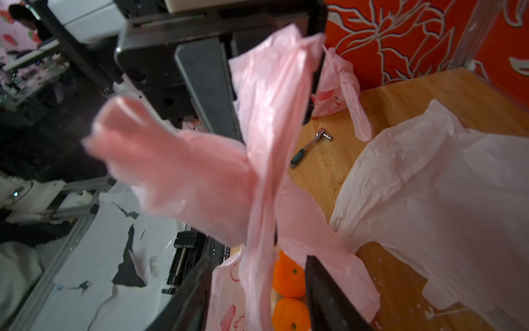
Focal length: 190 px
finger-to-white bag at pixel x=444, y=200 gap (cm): 44.8
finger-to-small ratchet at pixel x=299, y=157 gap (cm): 44.2
